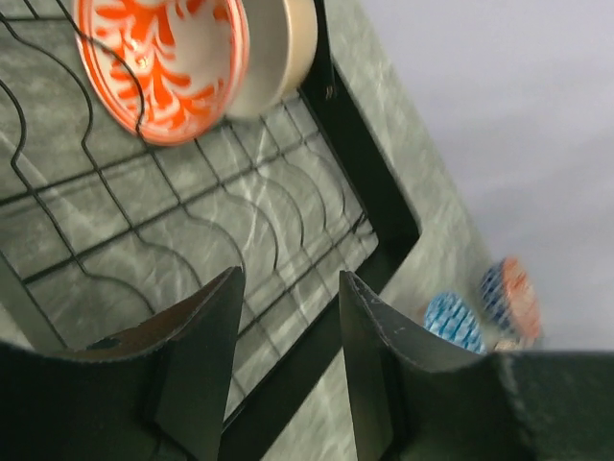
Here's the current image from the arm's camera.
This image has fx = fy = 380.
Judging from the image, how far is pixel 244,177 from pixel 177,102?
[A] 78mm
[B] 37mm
[A]
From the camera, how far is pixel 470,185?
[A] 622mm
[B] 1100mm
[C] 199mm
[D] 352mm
[A]
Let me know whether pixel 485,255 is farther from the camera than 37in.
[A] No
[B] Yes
[A]
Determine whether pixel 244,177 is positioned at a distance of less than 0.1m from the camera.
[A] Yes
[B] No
[B]
